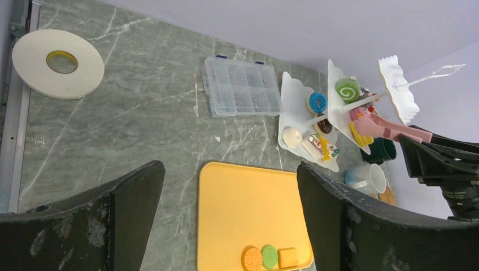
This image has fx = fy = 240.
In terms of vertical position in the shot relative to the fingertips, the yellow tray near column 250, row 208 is further down.
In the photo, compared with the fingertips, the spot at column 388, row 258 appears lower.
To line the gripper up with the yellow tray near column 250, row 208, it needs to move 3.0 centimetres to the right.
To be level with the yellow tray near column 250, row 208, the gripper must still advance 13.3 centimetres.
